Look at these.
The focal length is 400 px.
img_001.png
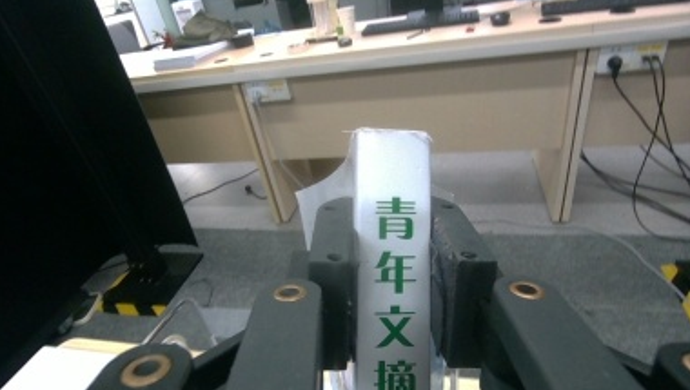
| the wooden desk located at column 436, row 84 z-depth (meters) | 1.4 |
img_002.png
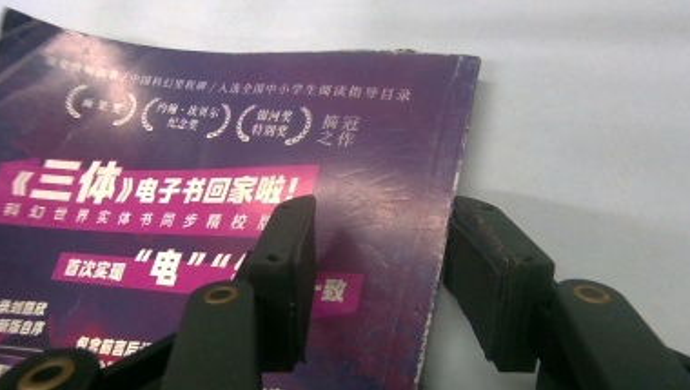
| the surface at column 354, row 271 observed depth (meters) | 0.1 |
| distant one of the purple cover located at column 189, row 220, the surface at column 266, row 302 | purple cover located at column 189, row 220 |
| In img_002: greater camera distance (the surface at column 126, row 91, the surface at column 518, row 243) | surface at column 126, row 91 |
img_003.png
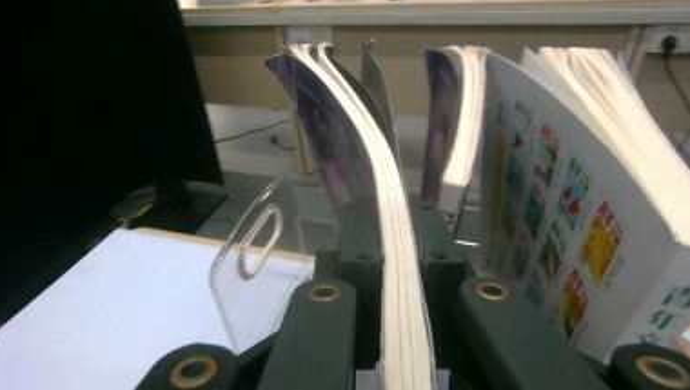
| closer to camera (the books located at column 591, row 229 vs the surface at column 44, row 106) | books located at column 591, row 229 |
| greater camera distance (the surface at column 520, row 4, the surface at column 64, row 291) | surface at column 520, row 4 |
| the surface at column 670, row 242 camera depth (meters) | 0.1 |
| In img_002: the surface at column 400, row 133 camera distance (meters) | 0.1 |
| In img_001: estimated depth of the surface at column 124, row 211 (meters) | 1.5 |
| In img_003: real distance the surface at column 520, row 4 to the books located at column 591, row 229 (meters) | 1.3 |
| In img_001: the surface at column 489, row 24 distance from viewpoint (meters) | 1.4 |
